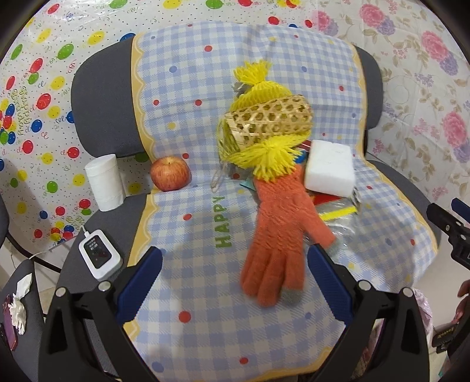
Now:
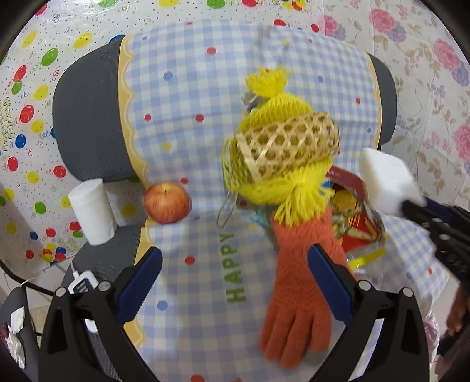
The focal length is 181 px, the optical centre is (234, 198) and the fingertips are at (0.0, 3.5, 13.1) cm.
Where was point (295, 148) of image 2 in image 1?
[272, 123]
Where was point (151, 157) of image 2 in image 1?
[158, 135]
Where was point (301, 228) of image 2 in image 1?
[277, 184]
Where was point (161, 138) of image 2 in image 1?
[166, 119]
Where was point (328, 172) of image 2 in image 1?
[304, 144]
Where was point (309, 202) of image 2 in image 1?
[279, 160]
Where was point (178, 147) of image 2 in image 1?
[180, 127]
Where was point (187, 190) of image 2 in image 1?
[187, 163]
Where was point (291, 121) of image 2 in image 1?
[270, 102]
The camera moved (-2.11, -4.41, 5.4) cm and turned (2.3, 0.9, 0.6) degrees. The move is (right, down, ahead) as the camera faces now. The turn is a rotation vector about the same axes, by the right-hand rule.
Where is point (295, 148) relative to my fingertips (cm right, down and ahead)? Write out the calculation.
In image 1: (272, 123)
Lens distortion: small
Corrected for the turn = (272, 123) rotated by (-2.3, -0.9, -0.6) degrees = (268, 131)
Parallax in x = 268 − 295 = -27 px
Pixels from centre = 268 − 234 = 34 px
Depth = (focal length × move right − pixels from centre × move ahead) ÷ parallax = (181 × (-2.11) − 34 × 5.4) ÷ (-27) = (-381.91 − 183.6) ÷ (-27) = -565.51 ÷ (-27) = 20.9 cm
Right of the camera ≈ 7.6 cm
Down from the camera ≈ -6.2 cm
From the fingertips = (right, down, depth) − fingertips = (7.6, -6.2, 20.9) − (0.0, 3.5, 13.1) = (7.6, -9.7, 7.8) cm
Between the fingers? no
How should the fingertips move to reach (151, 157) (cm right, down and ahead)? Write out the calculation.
In image 1: (158, 135)
Lens distortion: too large to triangulate
Estimated depth ≈ 27.8 cm
Right of the camera ≈ -14.0 cm
Down from the camera ≈ -6.9 cm
From the fingertips = (right, down, depth) − fingertips = (-14.0, -6.9, 27.8) − (0.0, 3.5, 13.1) = (-14.0, -10.4, 14.7) cm
Between the fingers? no
